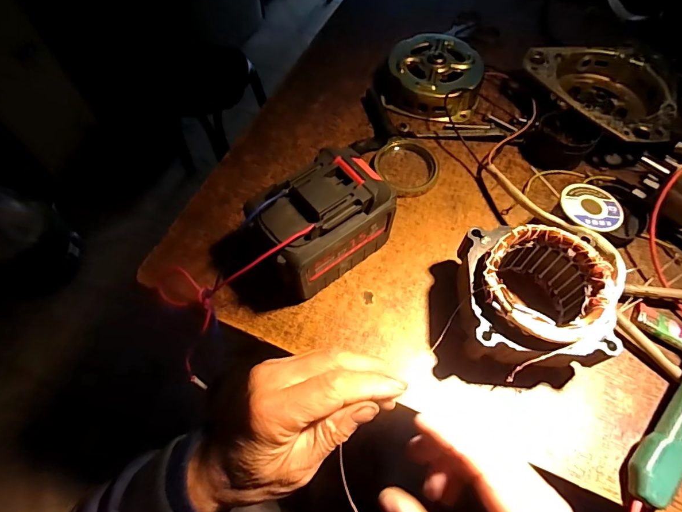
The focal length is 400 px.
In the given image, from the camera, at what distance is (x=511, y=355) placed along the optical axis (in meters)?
0.306

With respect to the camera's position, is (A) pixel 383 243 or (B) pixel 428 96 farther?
(B) pixel 428 96

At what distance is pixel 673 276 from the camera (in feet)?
1.203

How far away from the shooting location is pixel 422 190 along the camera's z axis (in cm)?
41.5

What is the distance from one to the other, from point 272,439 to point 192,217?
0.822 ft

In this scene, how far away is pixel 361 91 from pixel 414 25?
0.506 feet

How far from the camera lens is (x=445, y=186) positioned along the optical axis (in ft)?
1.388

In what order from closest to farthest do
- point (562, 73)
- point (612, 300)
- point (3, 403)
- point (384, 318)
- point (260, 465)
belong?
1. point (260, 465)
2. point (612, 300)
3. point (384, 318)
4. point (562, 73)
5. point (3, 403)

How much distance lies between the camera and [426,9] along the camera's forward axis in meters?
0.572

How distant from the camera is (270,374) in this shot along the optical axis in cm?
25.1

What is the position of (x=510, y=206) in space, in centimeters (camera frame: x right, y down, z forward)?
(17.2, -4.9, 40.8)

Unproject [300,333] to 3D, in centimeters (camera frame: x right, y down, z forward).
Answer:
(-3.5, 6.8, 34.7)

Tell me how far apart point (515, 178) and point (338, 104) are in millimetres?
219

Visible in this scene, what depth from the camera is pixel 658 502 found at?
272mm

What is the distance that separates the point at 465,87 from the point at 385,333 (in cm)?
29.1

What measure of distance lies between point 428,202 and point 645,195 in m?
0.205

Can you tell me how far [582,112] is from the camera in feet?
1.367

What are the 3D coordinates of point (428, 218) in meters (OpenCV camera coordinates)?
(0.089, -0.038, 0.405)

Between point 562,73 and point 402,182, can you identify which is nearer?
point 402,182

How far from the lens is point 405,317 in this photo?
0.354 m

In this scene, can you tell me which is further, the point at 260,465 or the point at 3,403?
the point at 3,403

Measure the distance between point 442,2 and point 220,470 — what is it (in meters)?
0.639

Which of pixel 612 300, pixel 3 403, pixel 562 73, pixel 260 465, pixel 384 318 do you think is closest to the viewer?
pixel 260 465
